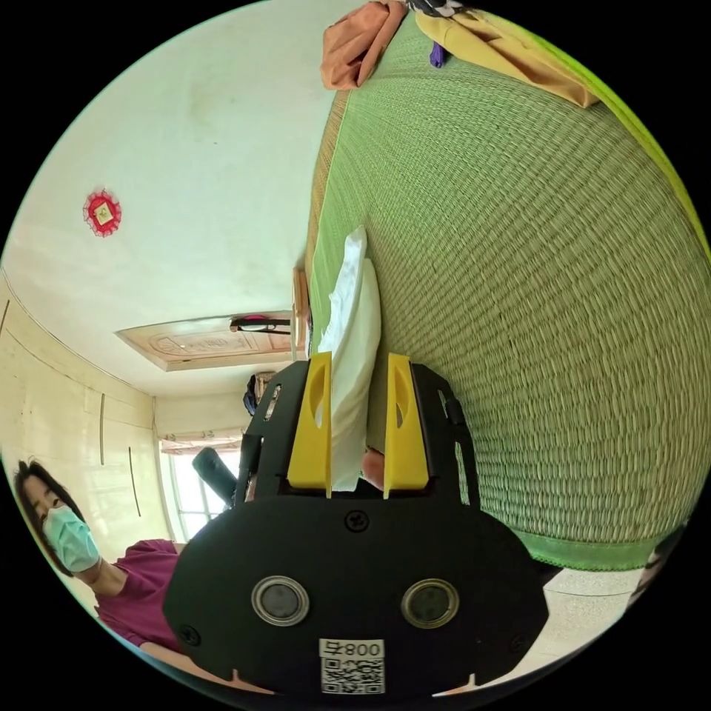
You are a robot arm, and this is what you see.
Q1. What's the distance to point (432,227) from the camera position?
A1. 139mm

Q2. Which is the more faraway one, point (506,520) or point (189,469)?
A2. Point (189,469)

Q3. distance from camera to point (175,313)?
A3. 1125mm

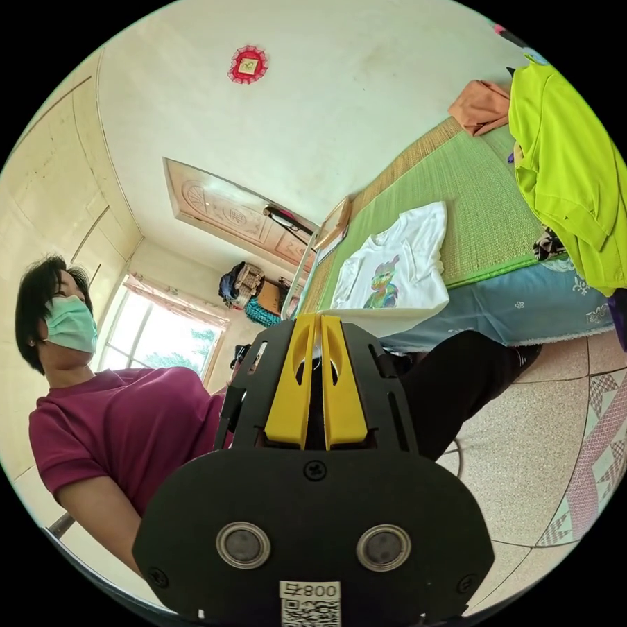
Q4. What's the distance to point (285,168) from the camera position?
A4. 1178mm

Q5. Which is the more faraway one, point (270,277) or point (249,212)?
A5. Point (270,277)

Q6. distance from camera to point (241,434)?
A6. 56mm

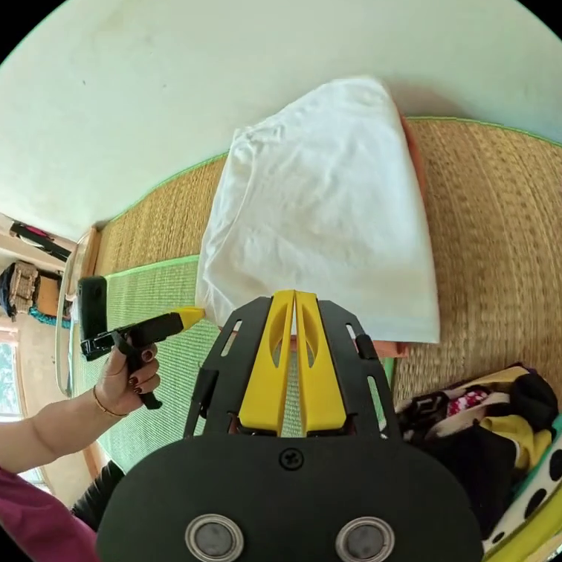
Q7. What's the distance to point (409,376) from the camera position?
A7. 190mm

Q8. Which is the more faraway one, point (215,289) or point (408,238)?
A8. Point (215,289)

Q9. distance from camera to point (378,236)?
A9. 180mm

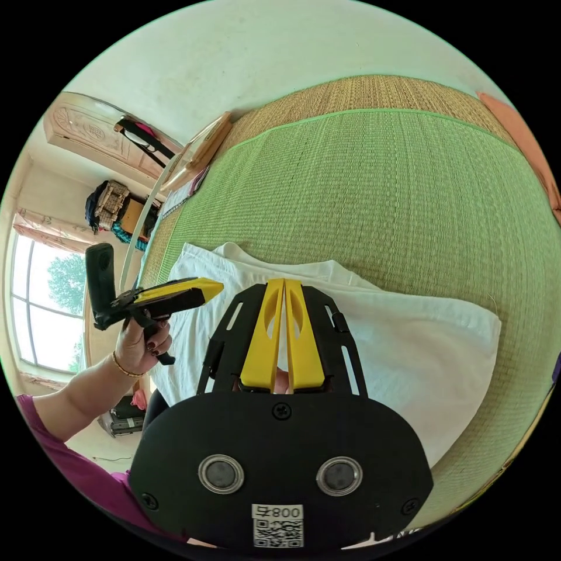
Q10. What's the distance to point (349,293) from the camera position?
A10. 147mm

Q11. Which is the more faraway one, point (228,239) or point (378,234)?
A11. Point (228,239)

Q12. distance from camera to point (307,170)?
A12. 220mm

